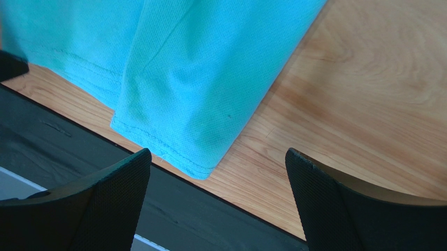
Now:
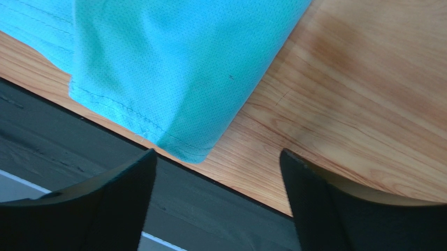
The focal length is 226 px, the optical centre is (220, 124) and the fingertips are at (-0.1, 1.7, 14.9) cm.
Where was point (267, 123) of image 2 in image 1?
[260, 151]
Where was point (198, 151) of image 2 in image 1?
[203, 170]
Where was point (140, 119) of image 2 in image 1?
[160, 144]
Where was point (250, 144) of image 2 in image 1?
[247, 167]
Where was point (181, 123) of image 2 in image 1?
[192, 148]
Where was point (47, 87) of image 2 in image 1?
[92, 121]
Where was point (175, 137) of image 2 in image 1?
[187, 159]
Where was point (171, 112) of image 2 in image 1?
[184, 140]
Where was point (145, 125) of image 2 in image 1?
[164, 149]
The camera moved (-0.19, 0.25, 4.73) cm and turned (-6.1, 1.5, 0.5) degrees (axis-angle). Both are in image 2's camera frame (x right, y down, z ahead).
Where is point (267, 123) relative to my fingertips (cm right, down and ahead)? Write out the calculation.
Match in image 1: (260, 151)
Lens distortion: small, but the shift is too small to rely on once the turn is undone
Depth: about 14.5 cm
Right of the camera = (x - centre x) * depth / focal length = (267 - 220) * 14.5 / 226 = 3.0 cm
Down from the camera = (y - centre y) * depth / focal length = (123 - 124) * 14.5 / 226 = -0.1 cm
Offset = (right, down, depth) - fingertips = (3.0, -0.1, 14.5) - (-0.1, 1.7, 14.9) = (3.1, -1.8, -0.4) cm
Would closing now pinch that exact spot? maybe
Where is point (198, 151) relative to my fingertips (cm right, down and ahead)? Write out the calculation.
Match in image 1: (203, 170)
Lens distortion: small
Without the rotation = (203, 170) rotated by (6.1, -1.5, -0.5) degrees = (198, 146)
Parallax in y = 146 - 151 = -5 px, too small to triangulate
Depth: about 14.8 cm
Right of the camera = (x - centre x) * depth / focal length = (198 - 220) * 14.8 / 226 = -1.4 cm
Down from the camera = (y - centre y) * depth / focal length = (151 - 124) * 14.8 / 226 = 1.8 cm
Offset = (right, down, depth) - fingertips = (-1.4, 1.8, 14.8) - (-0.1, 1.7, 14.9) = (-1.3, 0.1, -0.1) cm
Would closing now pinch that exact spot? yes
